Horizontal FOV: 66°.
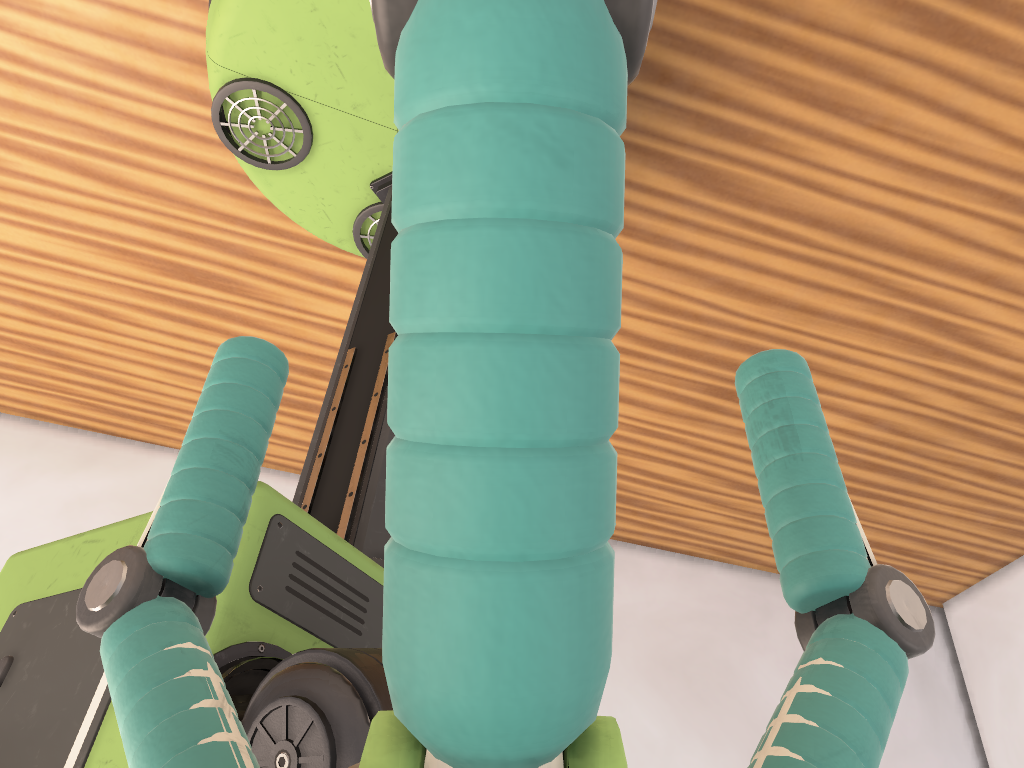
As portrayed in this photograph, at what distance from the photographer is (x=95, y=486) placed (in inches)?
79.55

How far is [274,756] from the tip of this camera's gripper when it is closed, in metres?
0.311

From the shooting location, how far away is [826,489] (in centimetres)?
12.7

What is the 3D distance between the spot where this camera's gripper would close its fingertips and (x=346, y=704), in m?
0.285

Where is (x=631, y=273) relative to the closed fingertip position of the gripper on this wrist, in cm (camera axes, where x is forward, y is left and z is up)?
(139.7, -23.3, 19.2)

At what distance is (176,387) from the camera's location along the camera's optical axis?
193.1 centimetres

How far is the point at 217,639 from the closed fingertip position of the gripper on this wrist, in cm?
37.5

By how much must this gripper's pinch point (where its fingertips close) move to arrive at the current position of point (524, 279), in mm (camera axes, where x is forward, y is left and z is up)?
(-90, 0, -18)

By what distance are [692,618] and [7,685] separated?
198.2 centimetres

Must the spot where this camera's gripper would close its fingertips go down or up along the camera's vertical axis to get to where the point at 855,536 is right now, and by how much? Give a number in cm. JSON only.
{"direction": "down", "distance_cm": 4.7}

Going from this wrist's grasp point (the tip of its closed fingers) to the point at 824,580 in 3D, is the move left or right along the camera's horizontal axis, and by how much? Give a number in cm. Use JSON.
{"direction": "right", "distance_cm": 4.7}

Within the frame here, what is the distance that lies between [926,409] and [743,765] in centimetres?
100.8

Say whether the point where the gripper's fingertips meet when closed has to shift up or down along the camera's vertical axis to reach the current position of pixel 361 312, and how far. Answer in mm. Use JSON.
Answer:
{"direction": "up", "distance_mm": 62}

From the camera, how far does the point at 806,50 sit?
1168 mm

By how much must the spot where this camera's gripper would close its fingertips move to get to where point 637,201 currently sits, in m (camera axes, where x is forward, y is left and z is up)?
(1.268, -0.224, 0.303)

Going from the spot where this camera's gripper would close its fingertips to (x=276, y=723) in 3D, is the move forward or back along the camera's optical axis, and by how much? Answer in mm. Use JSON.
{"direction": "forward", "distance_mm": 228}

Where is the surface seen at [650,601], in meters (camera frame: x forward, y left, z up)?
(2.224, -0.393, -0.618)

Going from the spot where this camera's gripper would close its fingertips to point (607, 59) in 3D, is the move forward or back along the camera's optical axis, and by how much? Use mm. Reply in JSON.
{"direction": "back", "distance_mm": 88}

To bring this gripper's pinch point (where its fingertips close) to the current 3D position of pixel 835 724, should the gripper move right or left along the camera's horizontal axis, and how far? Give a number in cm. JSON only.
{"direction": "right", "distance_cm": 4.1}

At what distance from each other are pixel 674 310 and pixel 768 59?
1.760 feet
